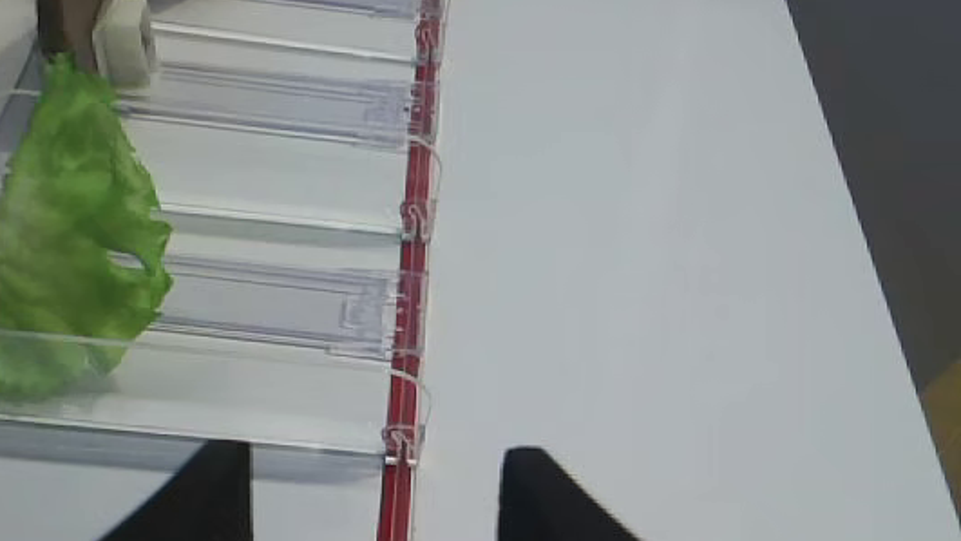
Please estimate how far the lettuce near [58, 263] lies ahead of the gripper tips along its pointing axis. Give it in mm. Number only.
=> 171
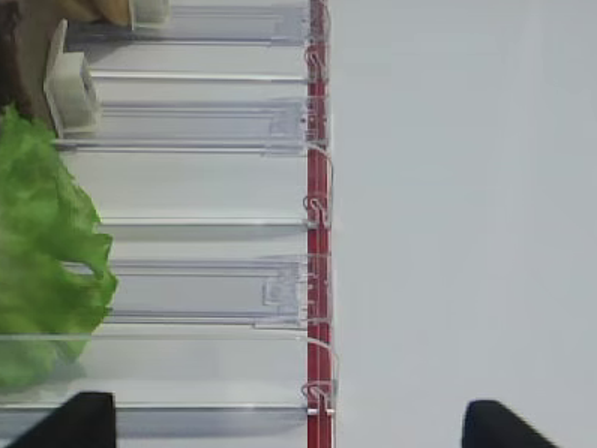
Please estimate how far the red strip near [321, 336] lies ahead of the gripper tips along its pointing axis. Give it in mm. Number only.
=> 199
